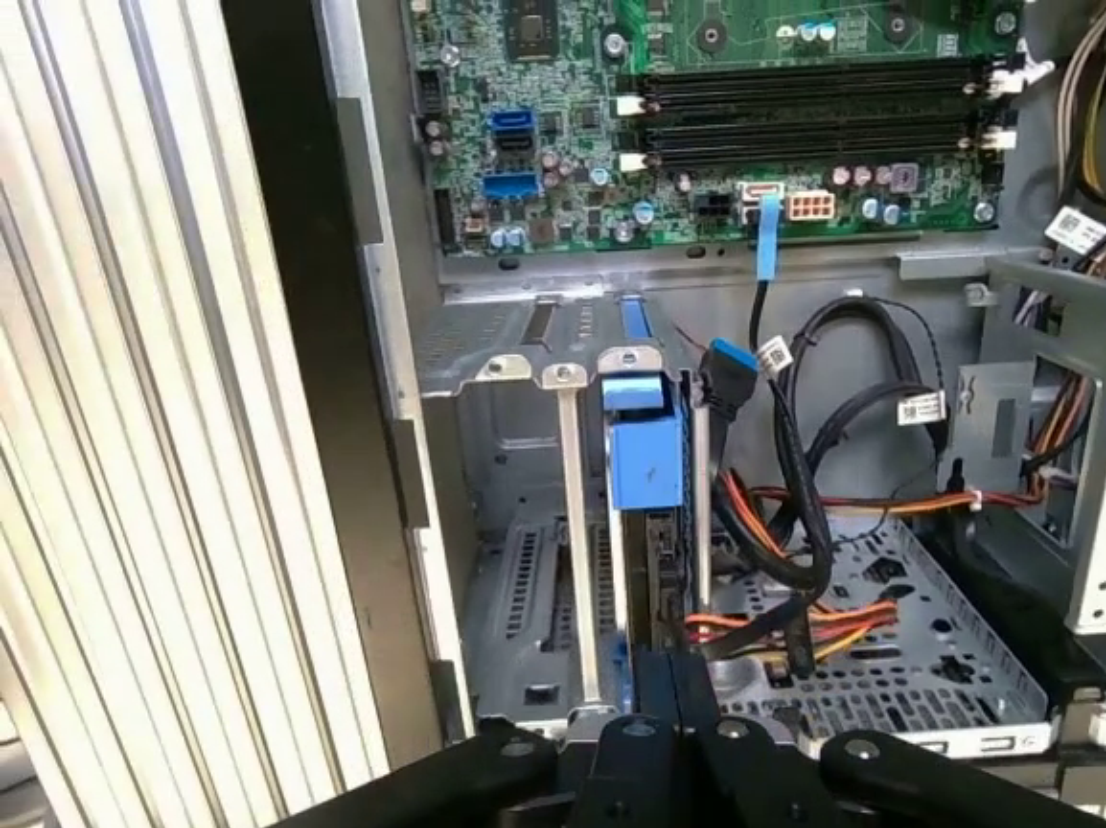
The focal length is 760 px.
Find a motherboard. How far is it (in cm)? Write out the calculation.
Location: (585, 125)
Opposite edges: (418, 128), (1013, 128)
Span in the image = 1013 - 418 = 595 px
Physical span ~ 24.3 cm
Distance from the camera = focal length * physical span / span in the image = 760 * 24.3 / 595 = 31.0 cm
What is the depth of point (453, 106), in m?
0.314
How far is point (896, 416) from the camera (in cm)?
38.3
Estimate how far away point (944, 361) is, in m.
0.371
